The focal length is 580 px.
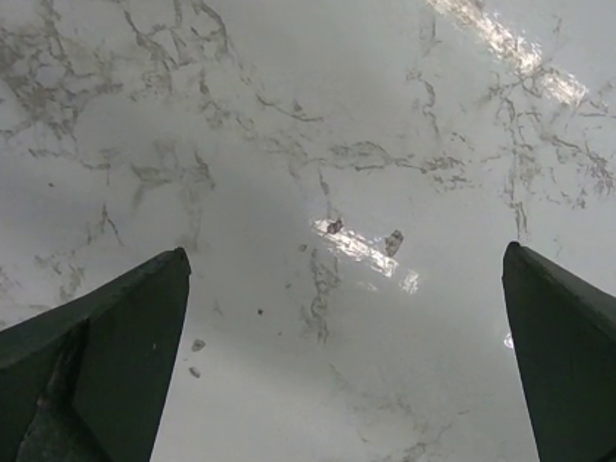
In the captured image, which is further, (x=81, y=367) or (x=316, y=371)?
(x=316, y=371)

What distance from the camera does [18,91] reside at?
193 millimetres

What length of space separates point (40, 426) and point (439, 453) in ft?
0.714

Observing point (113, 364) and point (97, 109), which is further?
point (97, 109)

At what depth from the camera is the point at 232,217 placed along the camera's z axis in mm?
216

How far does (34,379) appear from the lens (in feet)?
0.268

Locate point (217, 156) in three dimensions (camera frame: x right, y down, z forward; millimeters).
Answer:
(-32, -27, 208)

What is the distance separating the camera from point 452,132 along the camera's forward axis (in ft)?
0.707

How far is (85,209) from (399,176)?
0.115m

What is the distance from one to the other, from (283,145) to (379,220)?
4.7cm

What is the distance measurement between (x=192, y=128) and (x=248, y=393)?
0.110 m

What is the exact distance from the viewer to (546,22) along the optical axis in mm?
206

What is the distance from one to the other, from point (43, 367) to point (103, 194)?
132mm

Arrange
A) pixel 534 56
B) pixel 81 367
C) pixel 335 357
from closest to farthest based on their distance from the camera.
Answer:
pixel 81 367, pixel 534 56, pixel 335 357

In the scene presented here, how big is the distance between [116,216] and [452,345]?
5.73 inches

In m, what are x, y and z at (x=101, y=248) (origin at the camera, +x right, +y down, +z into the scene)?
(-0.074, 0.006, 0.214)

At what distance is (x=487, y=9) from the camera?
0.662 feet

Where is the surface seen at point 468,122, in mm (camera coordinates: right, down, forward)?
(62, -42, 215)

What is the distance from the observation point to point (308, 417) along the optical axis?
248 mm

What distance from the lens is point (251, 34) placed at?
19.5 centimetres

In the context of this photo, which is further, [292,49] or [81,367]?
[292,49]

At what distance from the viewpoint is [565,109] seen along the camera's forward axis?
218mm

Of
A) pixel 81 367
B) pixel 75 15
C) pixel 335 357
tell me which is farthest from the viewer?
pixel 335 357
